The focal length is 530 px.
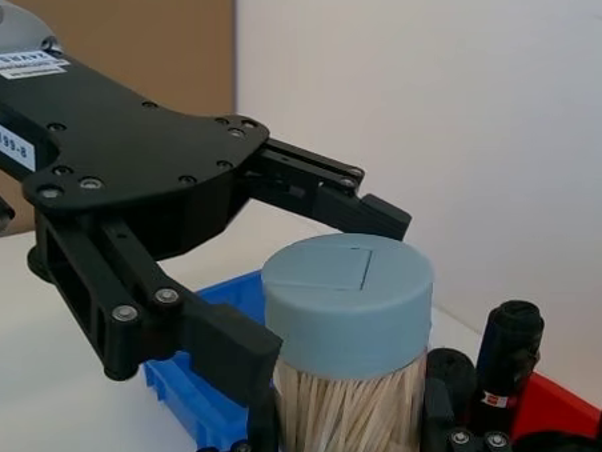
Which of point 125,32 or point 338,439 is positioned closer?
point 338,439

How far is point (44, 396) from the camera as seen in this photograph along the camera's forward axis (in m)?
0.49

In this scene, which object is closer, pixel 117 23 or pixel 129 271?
pixel 129 271

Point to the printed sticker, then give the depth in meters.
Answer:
(8,60), 0.184 meters

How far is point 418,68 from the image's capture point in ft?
1.90

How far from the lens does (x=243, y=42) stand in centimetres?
84.5

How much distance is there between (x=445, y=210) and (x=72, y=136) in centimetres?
50.2

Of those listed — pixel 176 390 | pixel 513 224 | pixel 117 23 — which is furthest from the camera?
pixel 117 23

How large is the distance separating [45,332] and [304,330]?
526 millimetres

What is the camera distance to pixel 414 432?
0.467 feet

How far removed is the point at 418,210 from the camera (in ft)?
2.07

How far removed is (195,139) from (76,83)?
4.8 centimetres

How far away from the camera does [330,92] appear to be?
27.87 inches

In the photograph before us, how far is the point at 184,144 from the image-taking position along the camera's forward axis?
0.543 feet

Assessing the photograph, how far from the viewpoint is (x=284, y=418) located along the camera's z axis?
142 mm

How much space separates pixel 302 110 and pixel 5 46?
0.60 m

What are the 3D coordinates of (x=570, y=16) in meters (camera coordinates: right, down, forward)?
(0.231, -0.180, 0.437)

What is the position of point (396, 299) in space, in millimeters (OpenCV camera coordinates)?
(23, 18, 127)
